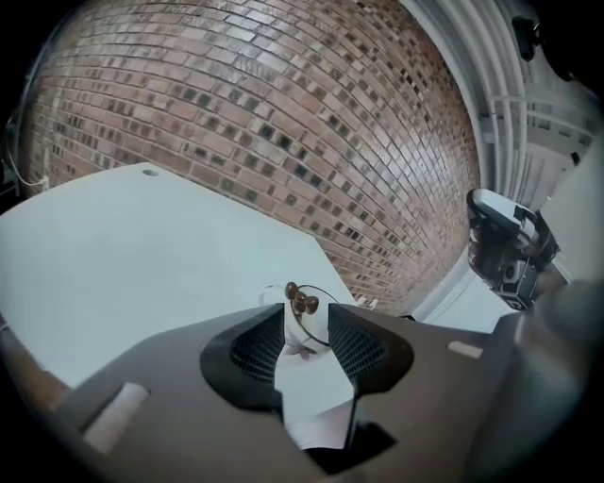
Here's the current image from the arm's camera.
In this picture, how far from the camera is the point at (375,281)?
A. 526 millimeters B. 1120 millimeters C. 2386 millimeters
B
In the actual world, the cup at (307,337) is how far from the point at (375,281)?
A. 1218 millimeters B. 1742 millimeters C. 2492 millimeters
A
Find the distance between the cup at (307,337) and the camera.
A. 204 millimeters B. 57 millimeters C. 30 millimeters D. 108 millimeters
D
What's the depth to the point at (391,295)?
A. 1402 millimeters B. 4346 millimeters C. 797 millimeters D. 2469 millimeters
A
